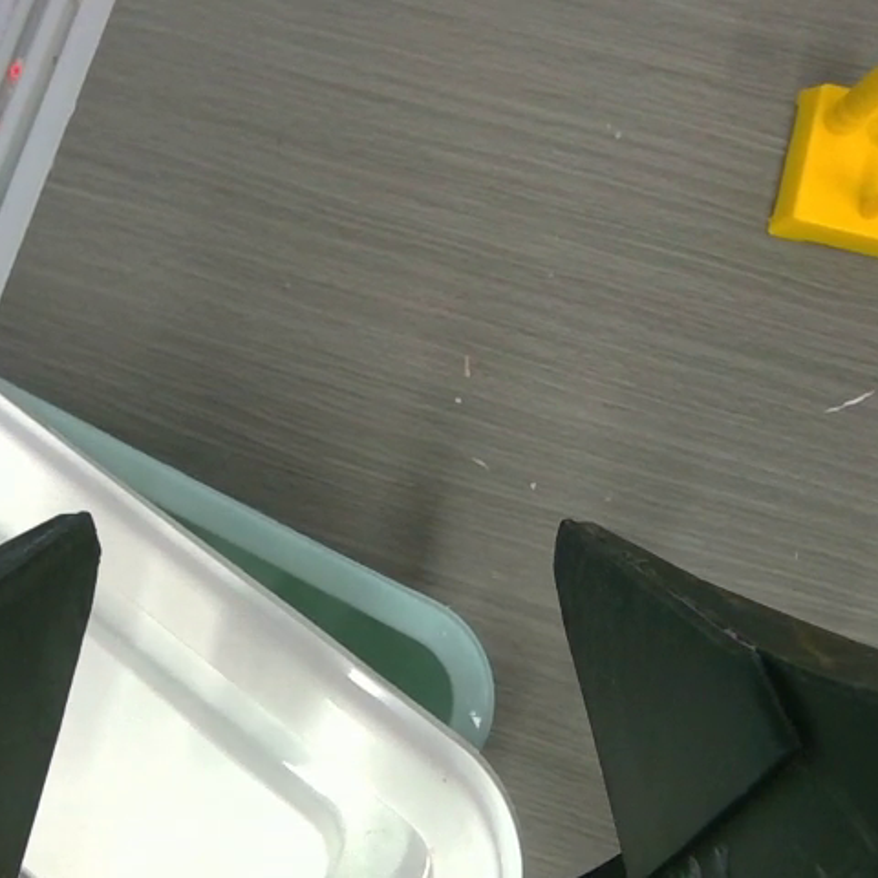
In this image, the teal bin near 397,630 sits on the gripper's right.
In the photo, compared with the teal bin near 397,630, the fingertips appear higher.
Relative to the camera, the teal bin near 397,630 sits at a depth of 0.244 m.
